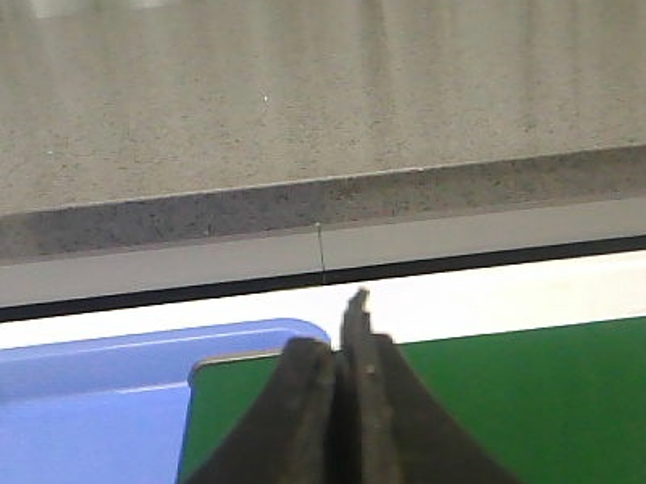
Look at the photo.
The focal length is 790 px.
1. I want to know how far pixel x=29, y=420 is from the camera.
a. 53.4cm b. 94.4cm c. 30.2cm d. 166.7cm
a
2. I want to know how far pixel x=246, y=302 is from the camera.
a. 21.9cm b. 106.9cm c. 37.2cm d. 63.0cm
d
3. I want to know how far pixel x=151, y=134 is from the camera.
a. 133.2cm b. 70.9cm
b
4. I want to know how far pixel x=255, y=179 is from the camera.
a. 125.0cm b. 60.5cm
b
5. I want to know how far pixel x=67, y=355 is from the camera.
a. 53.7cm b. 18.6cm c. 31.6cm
a
